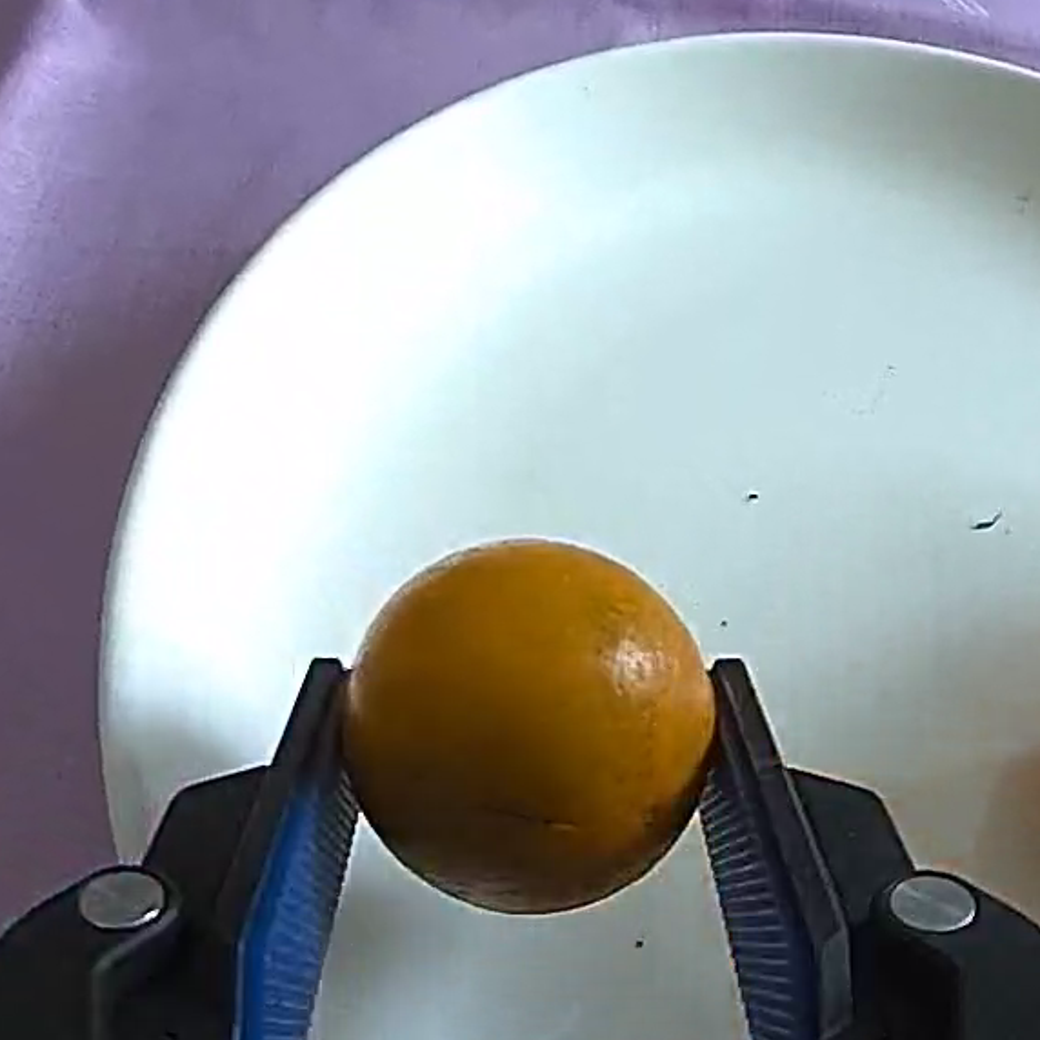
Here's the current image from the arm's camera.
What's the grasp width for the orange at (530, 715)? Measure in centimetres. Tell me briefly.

To fit around the orange at (530, 715), the fingers should spread 3.4 cm.

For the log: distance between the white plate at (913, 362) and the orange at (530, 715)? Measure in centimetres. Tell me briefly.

distance from the white plate at (913, 362) to the orange at (530, 715) is roughly 13.7 cm

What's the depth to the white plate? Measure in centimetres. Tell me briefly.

The white plate sits 20.6 cm from the camera.

